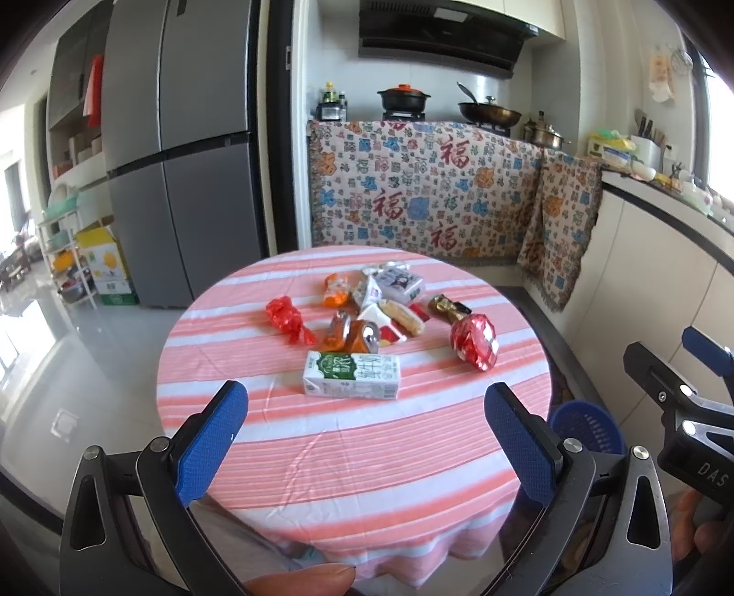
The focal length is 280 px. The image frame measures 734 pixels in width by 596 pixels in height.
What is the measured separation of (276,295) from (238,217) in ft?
2.03

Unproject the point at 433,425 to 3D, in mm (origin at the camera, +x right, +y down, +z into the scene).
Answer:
(83, 147, 307)

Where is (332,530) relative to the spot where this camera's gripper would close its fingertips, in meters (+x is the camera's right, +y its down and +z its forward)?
(-0.029, 0.181, 0.071)

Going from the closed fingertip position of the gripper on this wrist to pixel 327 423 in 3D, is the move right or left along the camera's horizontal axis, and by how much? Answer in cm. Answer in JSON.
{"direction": "left", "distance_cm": 4.3}

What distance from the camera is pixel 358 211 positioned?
1032 millimetres

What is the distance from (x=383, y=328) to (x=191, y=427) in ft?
1.21

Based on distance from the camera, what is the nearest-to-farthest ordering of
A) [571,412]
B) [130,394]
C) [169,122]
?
[571,412], [169,122], [130,394]

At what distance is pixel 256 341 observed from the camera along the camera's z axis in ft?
1.37

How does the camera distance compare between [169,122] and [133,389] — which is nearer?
[169,122]

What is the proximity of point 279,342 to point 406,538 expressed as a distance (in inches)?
12.77

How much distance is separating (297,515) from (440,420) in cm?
19.7

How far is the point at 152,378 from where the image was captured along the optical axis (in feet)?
2.94

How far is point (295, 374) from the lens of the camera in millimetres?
369

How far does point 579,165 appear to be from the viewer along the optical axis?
0.72 meters

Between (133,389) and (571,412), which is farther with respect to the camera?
(133,389)

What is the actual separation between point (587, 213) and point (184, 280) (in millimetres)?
1679

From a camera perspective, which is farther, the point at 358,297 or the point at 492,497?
the point at 358,297

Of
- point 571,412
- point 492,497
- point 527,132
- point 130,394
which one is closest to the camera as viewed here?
point 492,497

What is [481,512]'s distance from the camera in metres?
0.21

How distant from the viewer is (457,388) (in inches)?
13.97

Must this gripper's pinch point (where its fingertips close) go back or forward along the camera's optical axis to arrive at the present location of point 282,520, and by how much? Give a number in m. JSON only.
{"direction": "forward", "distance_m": 0.075}

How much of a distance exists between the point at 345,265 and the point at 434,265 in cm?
21.1

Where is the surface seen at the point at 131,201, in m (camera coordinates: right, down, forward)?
(-1.019, -0.441, 0.862)

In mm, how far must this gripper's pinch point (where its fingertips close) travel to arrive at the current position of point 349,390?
219

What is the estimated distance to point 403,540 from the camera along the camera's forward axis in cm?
19.4

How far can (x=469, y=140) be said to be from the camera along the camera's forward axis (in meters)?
0.87

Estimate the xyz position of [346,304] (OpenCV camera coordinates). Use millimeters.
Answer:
(-32, 4, 501)
